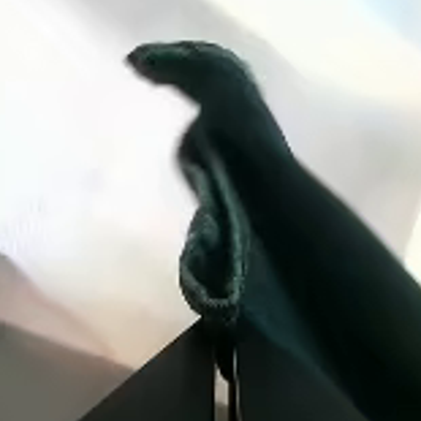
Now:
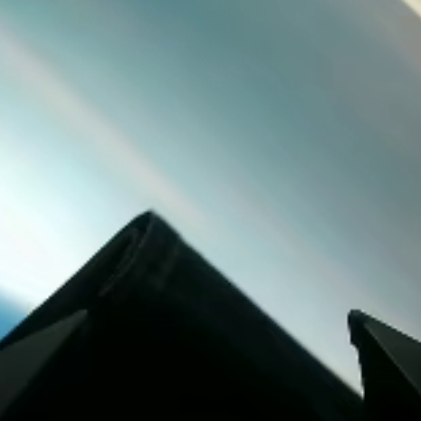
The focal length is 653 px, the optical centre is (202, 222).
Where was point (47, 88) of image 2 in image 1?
out of view
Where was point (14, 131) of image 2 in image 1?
out of view
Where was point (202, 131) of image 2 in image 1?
out of view
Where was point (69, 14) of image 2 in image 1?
out of view
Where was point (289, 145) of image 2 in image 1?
out of view
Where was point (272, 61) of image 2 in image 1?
out of view
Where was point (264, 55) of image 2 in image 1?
out of view
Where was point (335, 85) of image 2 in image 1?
out of view
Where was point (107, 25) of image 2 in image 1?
out of view
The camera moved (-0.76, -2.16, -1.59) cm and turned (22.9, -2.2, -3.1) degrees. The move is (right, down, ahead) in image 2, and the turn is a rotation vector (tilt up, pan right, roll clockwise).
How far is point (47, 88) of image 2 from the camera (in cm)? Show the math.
In image 1: out of view, so can't triangulate
Estimated depth ≈ 29.0 cm
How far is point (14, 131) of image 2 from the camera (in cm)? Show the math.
In image 1: out of view, so can't triangulate
Estimated depth ≈ 27.6 cm
